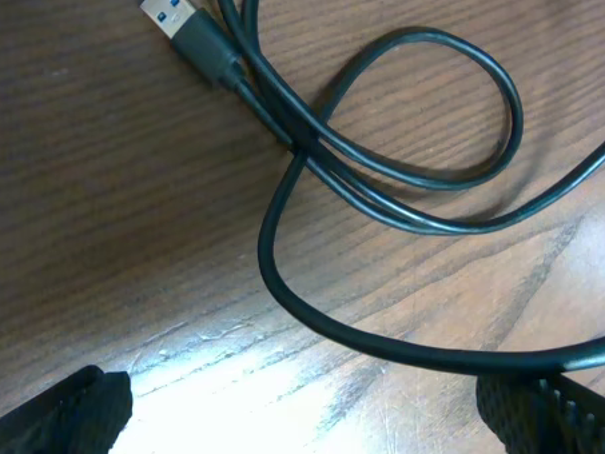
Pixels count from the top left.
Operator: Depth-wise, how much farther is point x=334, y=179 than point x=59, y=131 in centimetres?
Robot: about 3.0 cm
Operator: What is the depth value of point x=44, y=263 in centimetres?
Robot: about 12.1 cm
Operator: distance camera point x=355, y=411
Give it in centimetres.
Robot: about 16.0 cm
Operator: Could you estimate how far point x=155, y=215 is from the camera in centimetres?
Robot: about 13.2 cm
